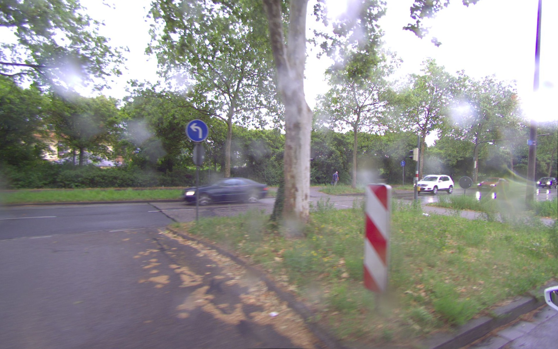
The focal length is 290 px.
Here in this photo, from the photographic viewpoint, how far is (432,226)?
691 centimetres

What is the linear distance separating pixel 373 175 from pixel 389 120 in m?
12.9

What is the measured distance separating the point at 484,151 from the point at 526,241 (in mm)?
47868

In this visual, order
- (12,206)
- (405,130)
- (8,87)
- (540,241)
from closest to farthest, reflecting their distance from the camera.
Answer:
(540,241) → (12,206) → (8,87) → (405,130)

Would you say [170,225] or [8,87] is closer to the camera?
[170,225]

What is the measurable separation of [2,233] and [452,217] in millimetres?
13096

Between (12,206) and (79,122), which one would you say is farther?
(79,122)

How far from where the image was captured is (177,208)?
12.3m

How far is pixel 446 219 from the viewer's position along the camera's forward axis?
27.9 feet

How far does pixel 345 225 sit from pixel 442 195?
10450 millimetres

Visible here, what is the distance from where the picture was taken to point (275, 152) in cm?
3041

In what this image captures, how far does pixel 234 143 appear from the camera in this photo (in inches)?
1005

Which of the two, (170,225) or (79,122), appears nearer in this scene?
(170,225)

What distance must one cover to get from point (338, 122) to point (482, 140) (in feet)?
106

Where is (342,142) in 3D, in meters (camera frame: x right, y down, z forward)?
(7.32, -3.93, 33.97)

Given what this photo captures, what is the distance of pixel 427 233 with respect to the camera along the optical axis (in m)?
5.93

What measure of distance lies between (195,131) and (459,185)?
14542 mm

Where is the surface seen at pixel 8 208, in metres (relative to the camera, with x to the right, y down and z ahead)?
(-10.62, 1.22, 11.17)

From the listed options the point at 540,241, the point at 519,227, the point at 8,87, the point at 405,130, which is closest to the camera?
the point at 540,241

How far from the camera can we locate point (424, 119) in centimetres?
3041

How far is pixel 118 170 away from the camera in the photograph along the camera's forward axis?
2058cm

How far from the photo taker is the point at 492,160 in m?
48.5

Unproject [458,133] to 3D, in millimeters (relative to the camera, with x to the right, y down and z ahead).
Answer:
(22109, -5119, 35629)
